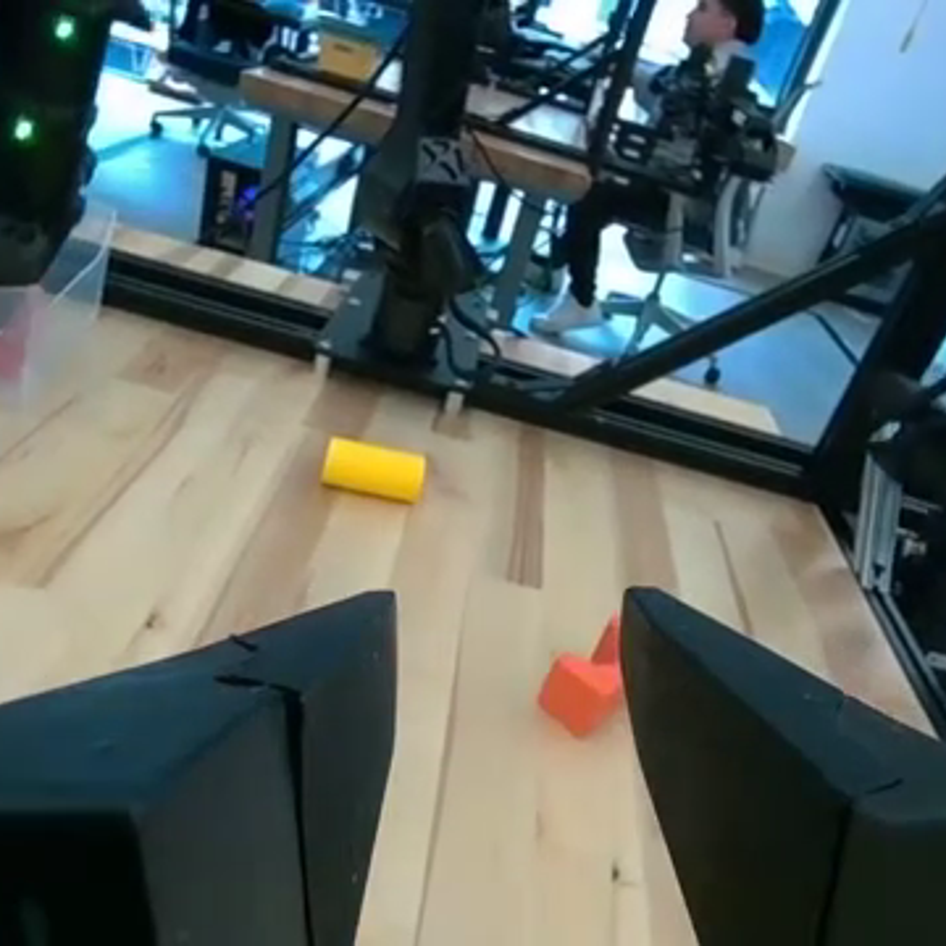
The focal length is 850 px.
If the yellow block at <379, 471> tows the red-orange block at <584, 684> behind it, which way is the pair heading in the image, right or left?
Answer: left
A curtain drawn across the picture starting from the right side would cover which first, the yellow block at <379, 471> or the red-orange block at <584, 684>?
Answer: the red-orange block
